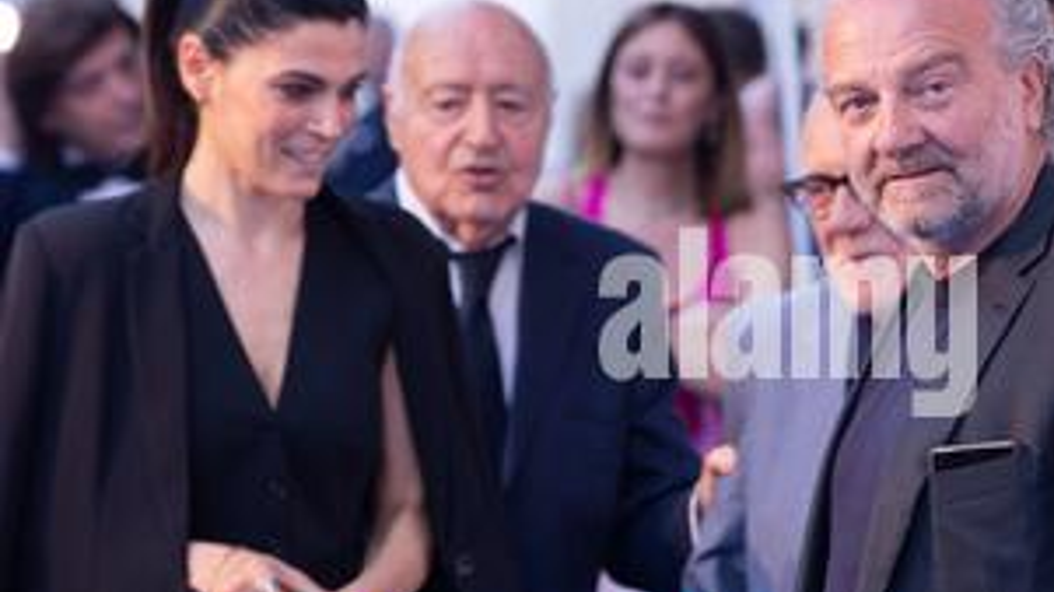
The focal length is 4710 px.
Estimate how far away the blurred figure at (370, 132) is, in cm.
904.2
